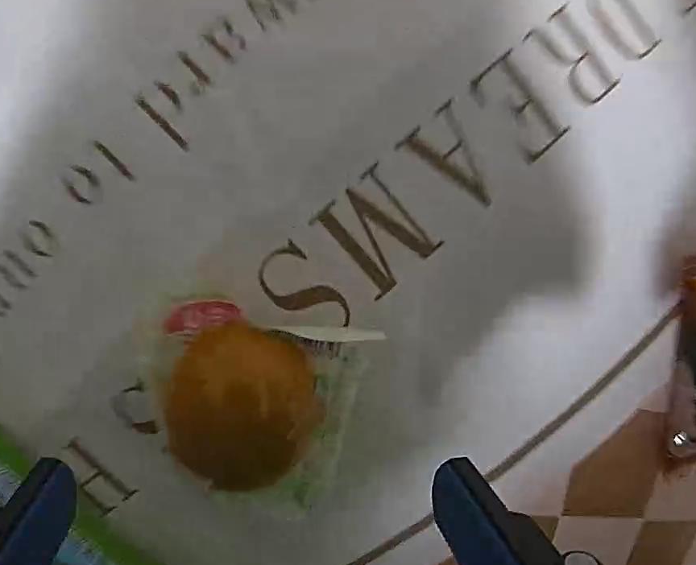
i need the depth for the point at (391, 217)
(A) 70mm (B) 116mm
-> (B)
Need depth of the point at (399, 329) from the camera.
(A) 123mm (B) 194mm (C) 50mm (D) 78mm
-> (A)
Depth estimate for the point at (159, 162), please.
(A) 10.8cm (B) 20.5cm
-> (A)
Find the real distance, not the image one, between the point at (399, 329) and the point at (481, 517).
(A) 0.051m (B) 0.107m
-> (A)
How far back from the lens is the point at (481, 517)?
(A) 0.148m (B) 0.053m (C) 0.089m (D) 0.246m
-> (C)
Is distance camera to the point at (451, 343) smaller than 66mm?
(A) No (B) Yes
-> (A)
